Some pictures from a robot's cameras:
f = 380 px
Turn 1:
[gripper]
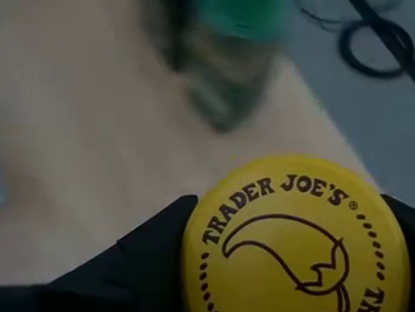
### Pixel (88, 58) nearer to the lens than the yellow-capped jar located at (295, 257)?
no

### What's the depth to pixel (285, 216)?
0.082m

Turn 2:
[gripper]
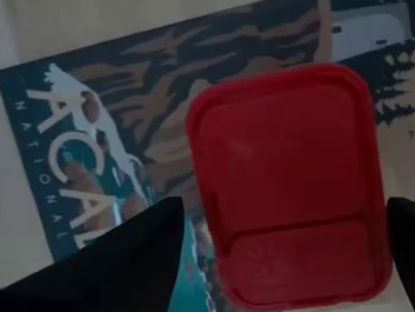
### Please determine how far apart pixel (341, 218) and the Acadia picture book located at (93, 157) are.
0.137m

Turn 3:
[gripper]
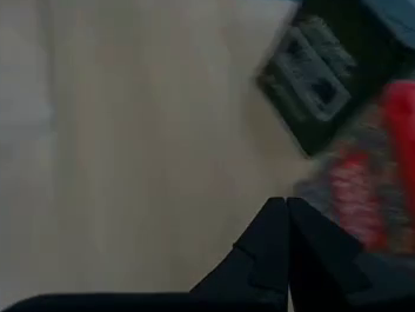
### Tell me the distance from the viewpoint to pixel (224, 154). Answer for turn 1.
0.269m

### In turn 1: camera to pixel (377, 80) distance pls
1.377m

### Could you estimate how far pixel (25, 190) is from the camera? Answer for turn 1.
0.399m

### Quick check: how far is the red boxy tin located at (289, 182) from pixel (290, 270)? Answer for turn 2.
0.024m

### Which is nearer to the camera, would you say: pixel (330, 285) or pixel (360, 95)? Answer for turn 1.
pixel (330, 285)

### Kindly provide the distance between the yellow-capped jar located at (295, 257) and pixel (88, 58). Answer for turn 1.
0.251m

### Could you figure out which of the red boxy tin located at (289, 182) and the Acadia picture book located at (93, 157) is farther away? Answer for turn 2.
the Acadia picture book

